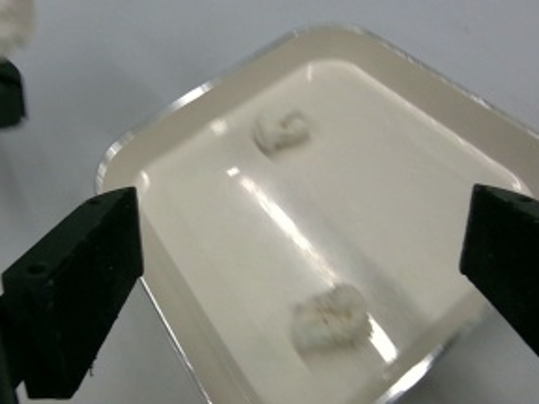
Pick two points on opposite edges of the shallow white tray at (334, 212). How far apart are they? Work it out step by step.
True size ≈ 14.9 cm
Opposite edges: (166, 323), (501, 114)
Size in pixels = sqrt((501 - 166)^2 + (323 - 114)^2) = 395 px
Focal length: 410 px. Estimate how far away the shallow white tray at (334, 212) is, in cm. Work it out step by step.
Distance from the camera = focal length * true size / size in pixels = 410 * 14.9 / 395 = 15.5 cm
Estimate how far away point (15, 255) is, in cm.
18.8
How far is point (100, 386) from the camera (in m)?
0.147
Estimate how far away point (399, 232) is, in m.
0.157
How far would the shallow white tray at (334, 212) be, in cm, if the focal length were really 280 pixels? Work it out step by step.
Distance from the camera = focal length * true size / size in pixels = 280 * 14.9 / 395 = 10.6 cm
